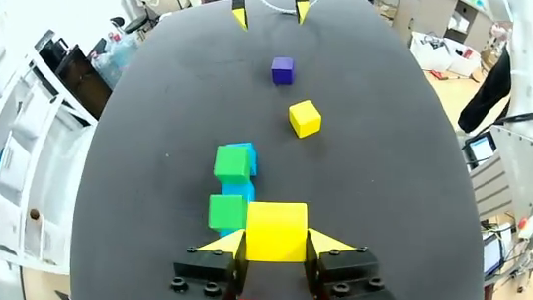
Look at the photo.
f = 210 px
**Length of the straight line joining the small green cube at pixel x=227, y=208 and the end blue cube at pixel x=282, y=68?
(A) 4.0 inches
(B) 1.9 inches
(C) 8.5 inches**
C

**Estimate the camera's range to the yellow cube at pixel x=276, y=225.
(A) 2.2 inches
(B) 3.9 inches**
B

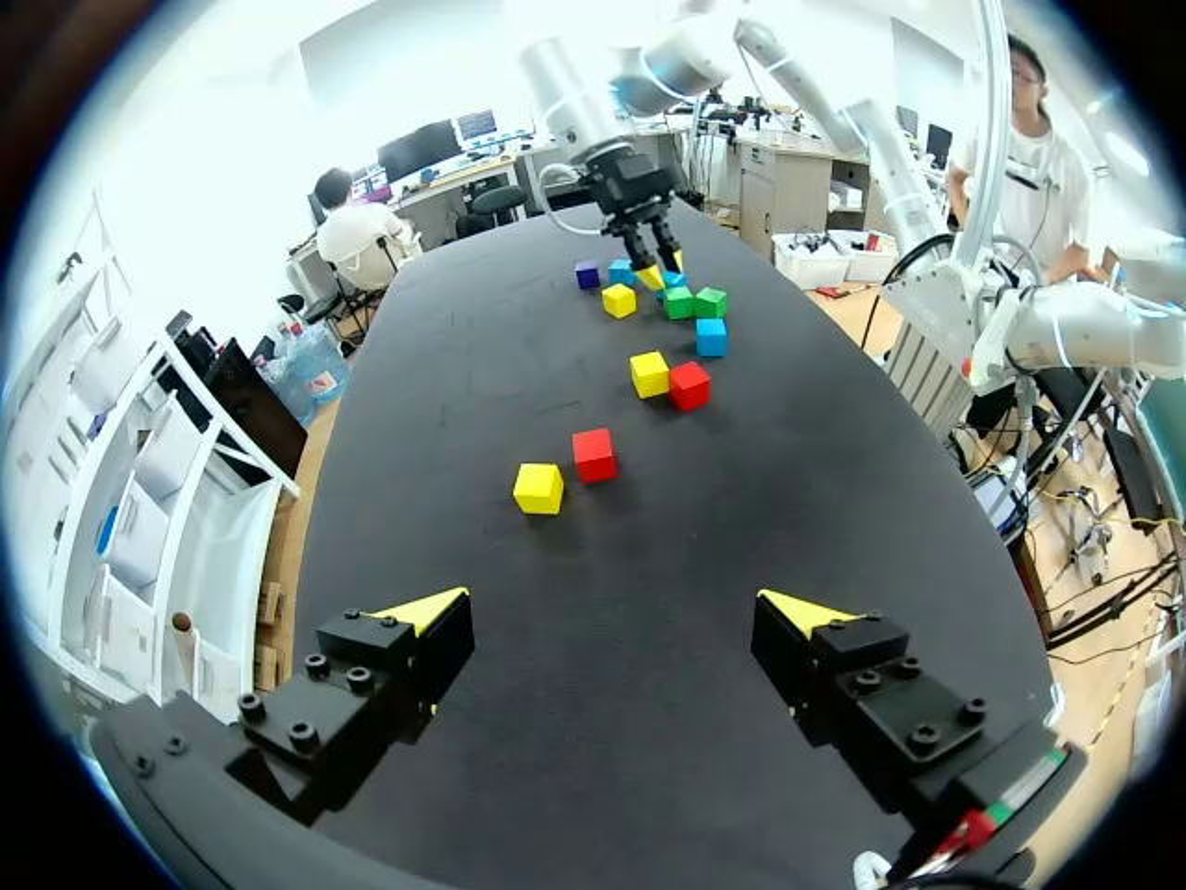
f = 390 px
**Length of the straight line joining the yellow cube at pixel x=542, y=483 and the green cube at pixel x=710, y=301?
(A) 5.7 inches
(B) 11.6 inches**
B

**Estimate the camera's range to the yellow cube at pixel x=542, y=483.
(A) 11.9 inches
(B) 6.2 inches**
A

